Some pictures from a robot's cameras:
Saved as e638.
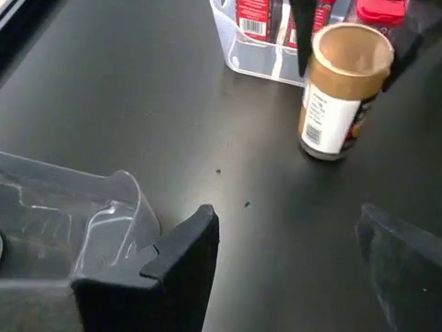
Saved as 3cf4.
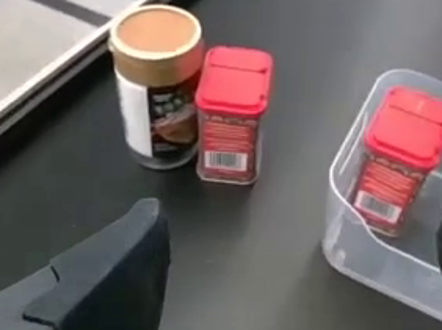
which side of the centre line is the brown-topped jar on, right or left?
Left.
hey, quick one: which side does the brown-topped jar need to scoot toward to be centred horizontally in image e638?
Left.
